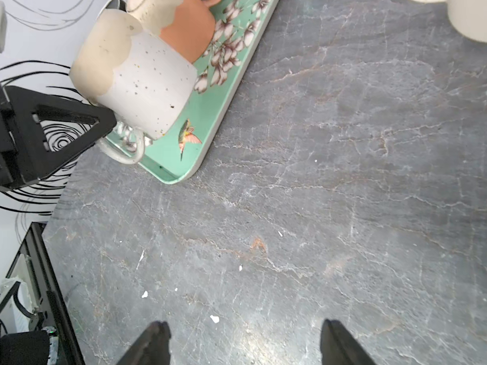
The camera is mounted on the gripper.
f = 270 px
In what sideways direction, relative to this photo, does the mug located at (163, 3) have to be moved to line up with the gripper?

right

The green flowered tray located at (243, 10) is fixed in place; which horizontal direction should the mug located at (163, 3) be shifted to reach it?

right

which vertical way in the frame should the gripper move to line up with the green flowered tray located at (243, 10)?

up

